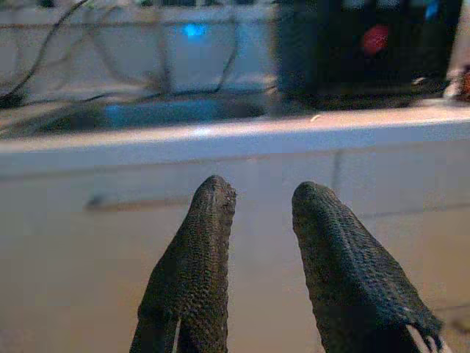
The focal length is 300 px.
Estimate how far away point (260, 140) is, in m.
0.40
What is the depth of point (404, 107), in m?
0.54
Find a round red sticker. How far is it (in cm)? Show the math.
Position in the image: (374, 40)
Edge pixels: (375, 26), (375, 54)
Apparent size = 54 - 26 = 28 px
Real size: about 4.9 cm
Distance = focal length * real size / apparent size = 300 * 4.9 / 28 = 52.5 cm
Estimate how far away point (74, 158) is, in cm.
37.2
